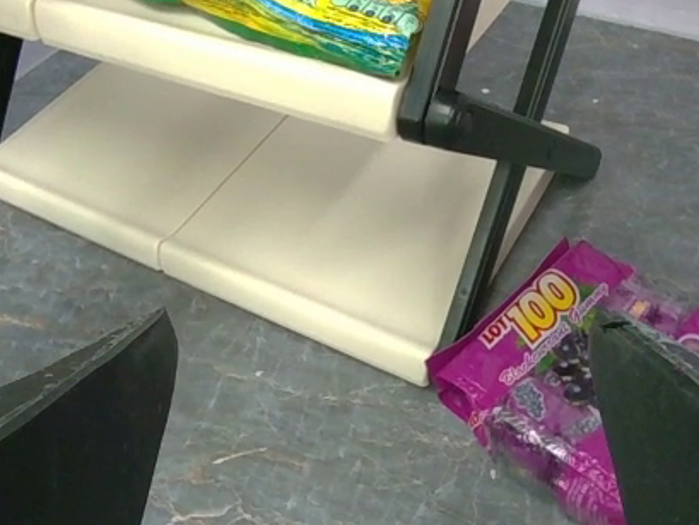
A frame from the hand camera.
Next: the point at (33, 267) or the point at (645, 498), which is closer to the camera?
The point at (645, 498)

Compared with the point at (411, 45), is the point at (412, 358) farther from the camera? Write 1 for yes and 0 for no.
1

What's the z-distance of the point at (270, 371) from the camera? A rough figure will do. Say it as you would aloud.
Fifty centimetres

In three-dimensional space, how far apart are the point at (270, 371) and the point at (587, 130)? A rough figure will do. Say it as you would aloud.
Thirty-three centimetres

By how much does the camera's distance to the point at (587, 130) exceed its distance to the point at (431, 58)? A rough figure will do. Say it as you would aloud.
Thirty-one centimetres

